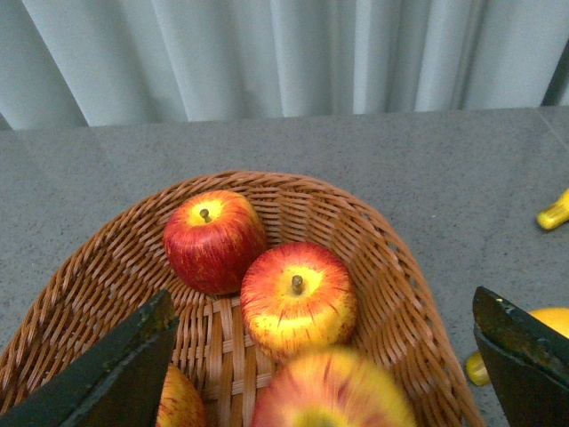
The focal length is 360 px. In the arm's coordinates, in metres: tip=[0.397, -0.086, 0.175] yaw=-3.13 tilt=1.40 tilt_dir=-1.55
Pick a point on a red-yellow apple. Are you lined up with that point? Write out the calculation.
Red-yellow apple: at (329, 387)
Where the gripper would land, going straight down: (317, 393)
Gap right in the image: about 0.005 m
Gap up in the image: about 0.002 m
Image right, in the arm's axes = (cos(yaw), sin(yaw)) = (cos(-3.13), sin(-3.13)) = (-1.000, -0.012)
Image up, in the arm's axes = (-sin(yaw), cos(yaw)) = (0.012, -1.000)
Move = gap right * image right + gap up * image up = 0.005 * (-1.000, -0.012) + 0.002 * (0.012, -1.000) = (-0.005, -0.002) m
New position = tip + move = (0.397, -0.086) + (-0.005, -0.002) = (0.392, -0.088) m
Length of the move = sqrt((-0.005)^2 + (-0.002)^2) = 0.005 m
Lined up (within 0.02 m)? 0.005 < 0.02, so yes
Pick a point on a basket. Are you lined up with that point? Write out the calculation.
Basket: at (119, 269)
Where the gripper would land, going straight down: (317, 393)
Gap right in the image: about -0.142 m
Gap up in the image: about 0.116 m
Image right, in the arm's axes = (cos(yaw), sin(yaw)) = (cos(-3.13), sin(-3.13)) = (-1.000, -0.012)
Image up, in the arm's axes = (-sin(yaw), cos(yaw)) = (0.012, -1.000)
Move = gap right * image right + gap up * image up = -0.142 * (-1.000, -0.012) + 0.116 * (0.012, -1.000) = (0.143, -0.114) m
New position = tip + move = (0.397, -0.086) + (0.143, -0.114) = (0.540, -0.200) m
Length of the move = sqrt(0.143^2 + (-0.114)^2) = 0.183 m
Lined up (within 0.02 m)? 0.183 >= 0.02, so no
